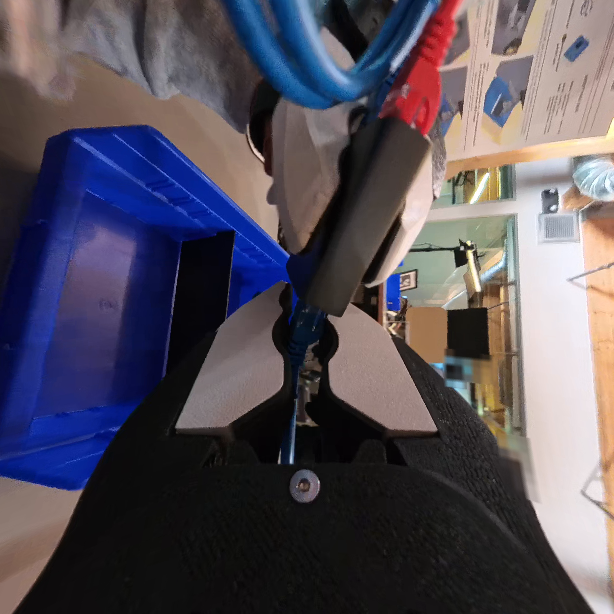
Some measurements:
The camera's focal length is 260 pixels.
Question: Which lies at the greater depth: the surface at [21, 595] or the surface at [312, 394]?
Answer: surface at [312, 394]

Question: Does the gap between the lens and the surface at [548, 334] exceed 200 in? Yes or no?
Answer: No.

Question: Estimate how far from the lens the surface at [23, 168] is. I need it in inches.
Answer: 7.2

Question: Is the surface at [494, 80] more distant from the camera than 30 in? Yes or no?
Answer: No.

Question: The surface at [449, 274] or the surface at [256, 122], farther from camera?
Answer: surface at [449, 274]

